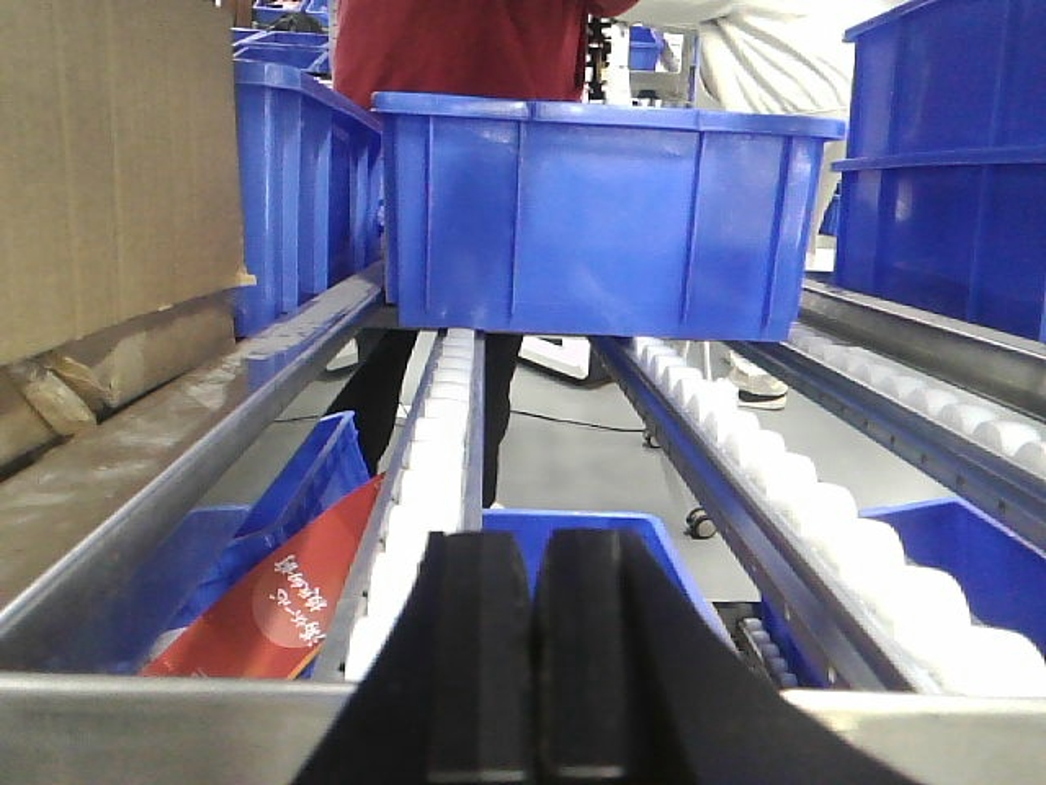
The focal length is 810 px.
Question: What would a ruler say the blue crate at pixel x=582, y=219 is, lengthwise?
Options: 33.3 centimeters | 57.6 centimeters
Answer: 33.3 centimeters

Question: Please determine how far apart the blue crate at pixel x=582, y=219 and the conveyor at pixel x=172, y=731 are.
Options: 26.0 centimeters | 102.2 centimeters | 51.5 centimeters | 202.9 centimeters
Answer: 51.5 centimeters

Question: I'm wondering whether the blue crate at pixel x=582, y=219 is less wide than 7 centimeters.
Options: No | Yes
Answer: No

